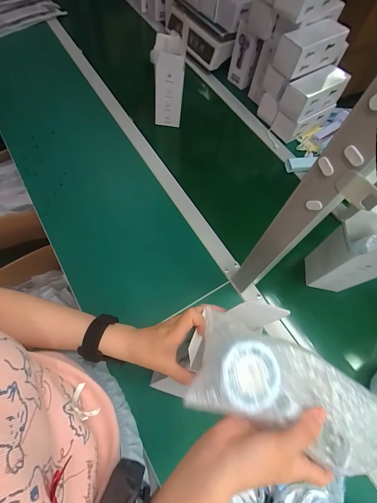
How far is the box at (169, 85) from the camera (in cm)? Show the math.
Edge pixels: (165, 34), (172, 127)
True size ~ 25.6 cm
Apparent size = sqrt((172 - 165)**2 + (127 - 34)**2) = 93 px
Focal length ~ 250 px
Distance = focal length * true size / apparent size = 250 * 25.6 / 93 = 68.8 cm
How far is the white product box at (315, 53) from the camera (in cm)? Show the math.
Edge pixels: (272, 63), (349, 32)
True size ~ 22.0 cm
Apparent size = sqrt((349 - 272)**2 + (63 - 32)**2) = 83 px
Distance = focal length * true size / apparent size = 250 * 22.0 / 83 = 66.3 cm
